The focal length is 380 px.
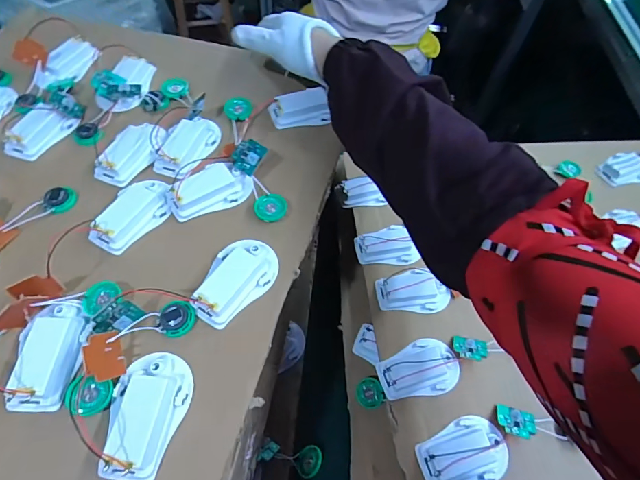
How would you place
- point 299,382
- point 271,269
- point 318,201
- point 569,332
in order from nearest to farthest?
point 569,332
point 271,269
point 318,201
point 299,382

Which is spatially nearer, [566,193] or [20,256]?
[566,193]

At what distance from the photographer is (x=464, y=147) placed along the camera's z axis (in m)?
0.264

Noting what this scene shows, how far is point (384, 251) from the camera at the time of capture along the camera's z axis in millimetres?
443

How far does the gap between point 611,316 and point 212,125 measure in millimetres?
375

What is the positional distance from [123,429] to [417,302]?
291mm

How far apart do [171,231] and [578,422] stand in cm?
32.4

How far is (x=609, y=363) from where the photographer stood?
7.09 inches

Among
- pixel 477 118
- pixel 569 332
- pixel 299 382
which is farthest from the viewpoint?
pixel 477 118

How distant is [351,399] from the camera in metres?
0.384

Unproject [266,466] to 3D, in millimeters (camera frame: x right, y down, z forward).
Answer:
(-49, 206, 349)

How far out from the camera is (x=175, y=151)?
0.373 meters

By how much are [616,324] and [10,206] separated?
46.5cm

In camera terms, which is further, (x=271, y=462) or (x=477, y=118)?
(x=477, y=118)

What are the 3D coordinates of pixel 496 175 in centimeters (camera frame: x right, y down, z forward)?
(11.2, -4.1, 24.2)

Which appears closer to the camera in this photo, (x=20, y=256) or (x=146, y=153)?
(x=20, y=256)

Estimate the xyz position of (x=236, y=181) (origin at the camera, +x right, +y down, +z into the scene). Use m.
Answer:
(-0.079, -0.056, 0.364)

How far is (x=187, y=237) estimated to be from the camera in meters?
0.351

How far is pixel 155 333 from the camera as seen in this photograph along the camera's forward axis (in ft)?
0.974

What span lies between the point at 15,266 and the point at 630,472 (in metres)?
0.437

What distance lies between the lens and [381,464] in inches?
13.92

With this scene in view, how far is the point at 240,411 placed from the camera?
0.272m

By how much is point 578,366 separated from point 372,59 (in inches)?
10.25
